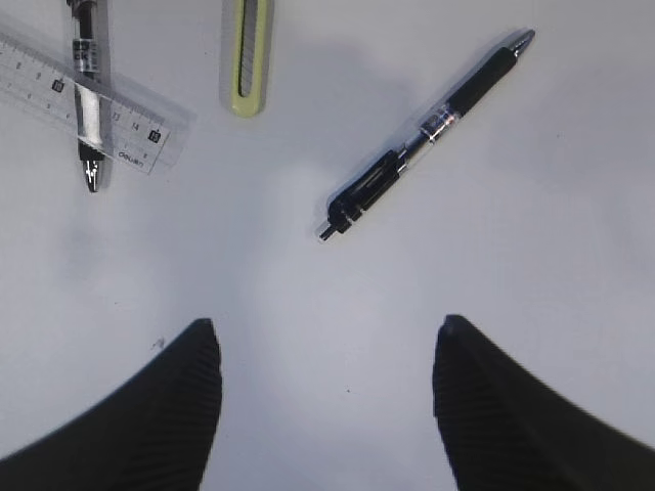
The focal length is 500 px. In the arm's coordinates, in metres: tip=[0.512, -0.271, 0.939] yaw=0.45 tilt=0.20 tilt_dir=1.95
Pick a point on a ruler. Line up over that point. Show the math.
Ruler: pixel (134, 123)
Where the gripper would land: (315, 211)
Offset right in the image ~ -0.088 m
Offset up in the image ~ 0.046 m
Image right, in the arm's axes = (cos(yaw), sin(yaw)) = (cos(0.45), sin(0.45)) = (0.900, 0.435)
Image up, in the arm's axes = (-sin(yaw), cos(yaw)) = (-0.435, 0.900)
Move = offset right * image right + offset up * image up = -0.088 * (0.900, 0.435) + 0.046 * (-0.435, 0.900) = (-0.099, 0.003) m
New position = tip + move = (0.512, -0.271) + (-0.099, 0.003) = (0.413, -0.268) m
Distance to move = sqrt((-0.099)**2 + 0.003**2) = 0.099 m
Lined up before the move (within 0.02 m)? 0.099 >= 0.02, so no
